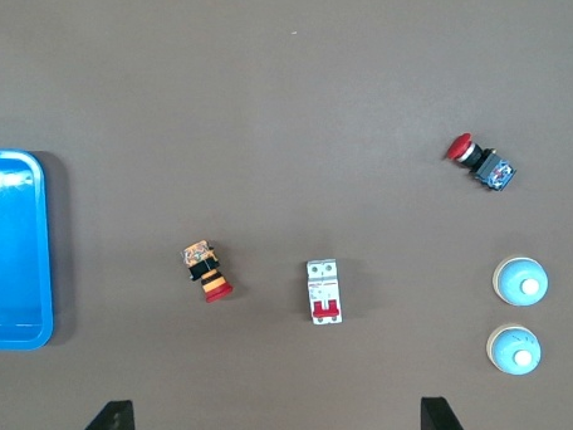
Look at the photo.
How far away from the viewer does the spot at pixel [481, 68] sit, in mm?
Its depth is about 599 millimetres.
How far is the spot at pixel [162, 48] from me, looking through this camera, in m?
That's 0.632 metres.
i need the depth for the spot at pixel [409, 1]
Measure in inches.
Estimated at 23.6 inches.
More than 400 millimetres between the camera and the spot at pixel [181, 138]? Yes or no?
yes
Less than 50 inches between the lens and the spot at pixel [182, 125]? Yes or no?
yes
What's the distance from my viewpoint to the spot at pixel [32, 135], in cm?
Roughly 65.7 centimetres.
